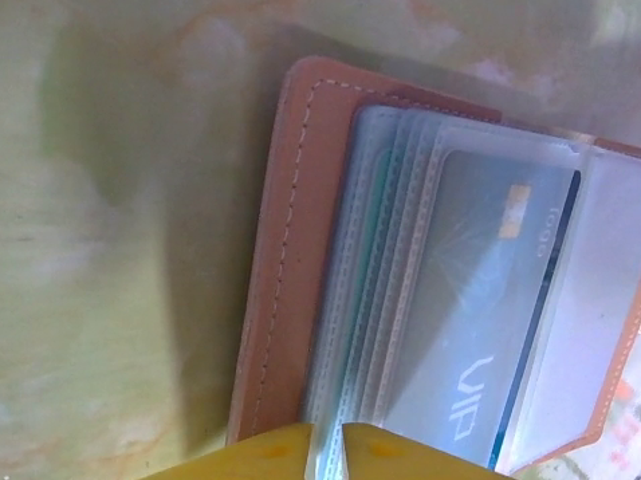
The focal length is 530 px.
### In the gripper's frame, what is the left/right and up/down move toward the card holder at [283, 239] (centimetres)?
0.7 cm to the left, 3.5 cm up

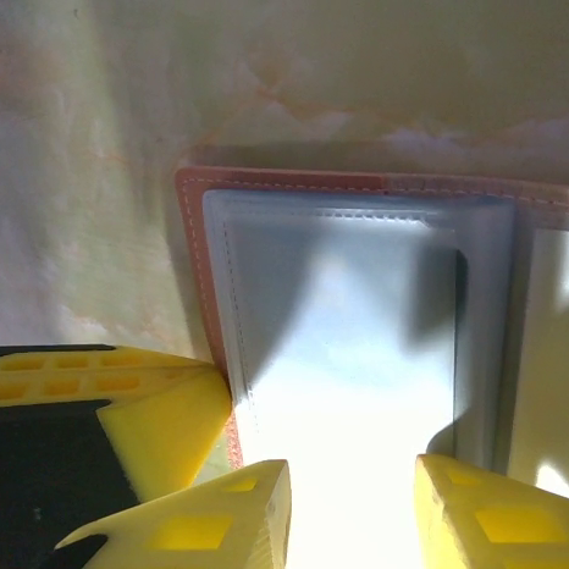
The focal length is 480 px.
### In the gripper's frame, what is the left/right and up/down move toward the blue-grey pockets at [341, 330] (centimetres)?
0.2 cm to the left, 2.7 cm up

